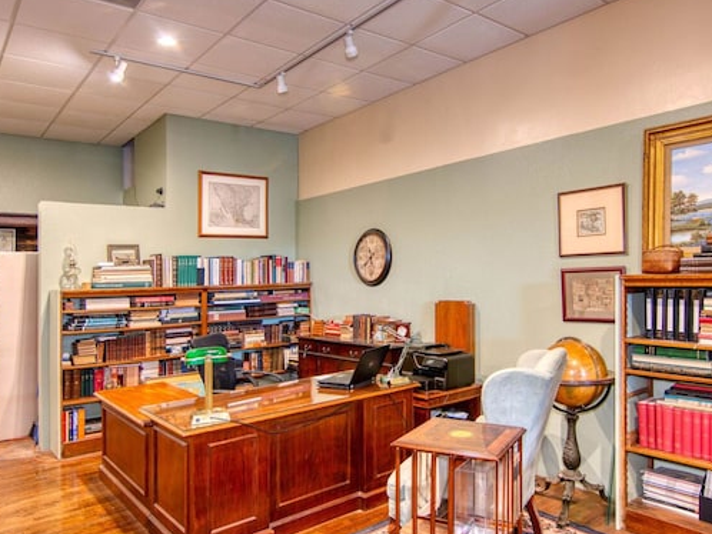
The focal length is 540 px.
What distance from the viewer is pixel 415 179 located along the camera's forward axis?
5058 mm

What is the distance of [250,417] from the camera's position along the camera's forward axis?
3.05 metres

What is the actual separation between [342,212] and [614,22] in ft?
10.6

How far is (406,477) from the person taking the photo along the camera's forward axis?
8.74 feet

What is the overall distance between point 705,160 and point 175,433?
11.2ft

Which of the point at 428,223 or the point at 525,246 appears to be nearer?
the point at 525,246

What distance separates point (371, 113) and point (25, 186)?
4347 millimetres

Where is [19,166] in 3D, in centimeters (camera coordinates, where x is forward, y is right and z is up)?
(670, -406, 121)

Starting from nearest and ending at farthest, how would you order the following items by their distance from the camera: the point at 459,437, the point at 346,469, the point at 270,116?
the point at 459,437, the point at 346,469, the point at 270,116

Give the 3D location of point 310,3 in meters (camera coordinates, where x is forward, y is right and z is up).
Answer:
(3.56, -0.29, 1.72)

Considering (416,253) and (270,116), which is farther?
(270,116)

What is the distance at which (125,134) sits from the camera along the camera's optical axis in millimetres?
6795

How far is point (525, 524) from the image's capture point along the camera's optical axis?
3279 mm

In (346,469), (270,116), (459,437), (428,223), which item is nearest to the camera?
(459,437)

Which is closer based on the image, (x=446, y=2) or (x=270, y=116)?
(x=446, y=2)

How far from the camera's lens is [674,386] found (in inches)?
122

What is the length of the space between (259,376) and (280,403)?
2.83 m

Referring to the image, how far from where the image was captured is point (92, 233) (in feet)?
18.2

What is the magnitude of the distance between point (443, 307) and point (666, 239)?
184 cm

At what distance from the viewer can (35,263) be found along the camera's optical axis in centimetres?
568

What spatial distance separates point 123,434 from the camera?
387 centimetres

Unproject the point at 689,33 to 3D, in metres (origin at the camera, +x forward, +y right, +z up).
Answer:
(3.16, 2.00, 1.40)

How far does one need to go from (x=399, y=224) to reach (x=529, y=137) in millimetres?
1583
